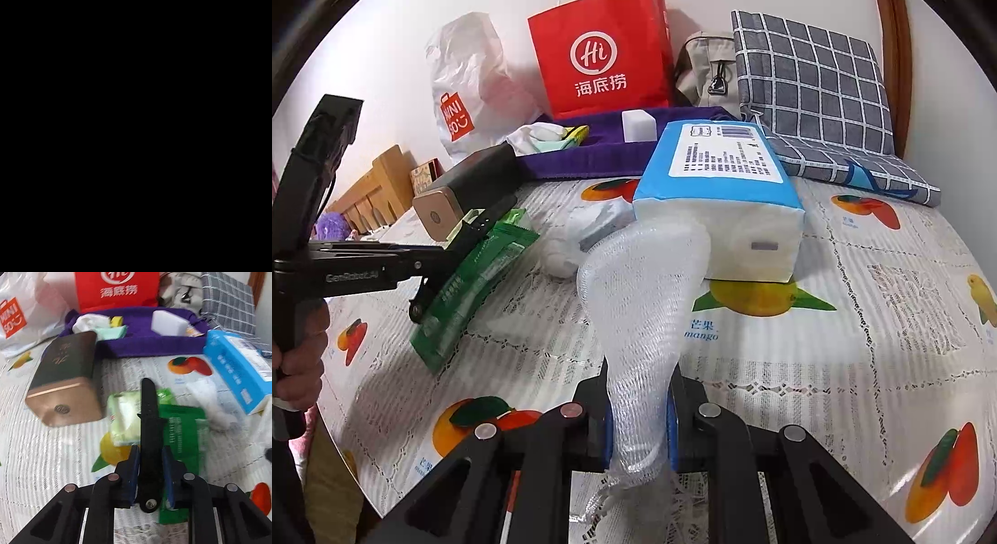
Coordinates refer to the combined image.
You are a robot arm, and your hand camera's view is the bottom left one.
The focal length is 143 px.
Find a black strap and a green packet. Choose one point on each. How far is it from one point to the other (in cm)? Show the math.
Black strap: pixel (150, 428), depth ≈ 12.5 cm
Green packet: pixel (182, 438), depth ≈ 13.3 cm
Difference across the image ≈ 3.3 cm
Depth difference = 13.3 - 12.5 = 0.8 cm
Total distance = sqrt(difference across the image^2 + depth difference^2) = sqrt(3.3^2 + 0.8^2) = 3.4 cm
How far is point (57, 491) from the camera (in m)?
0.11
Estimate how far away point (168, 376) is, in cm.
21.3
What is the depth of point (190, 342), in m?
0.23
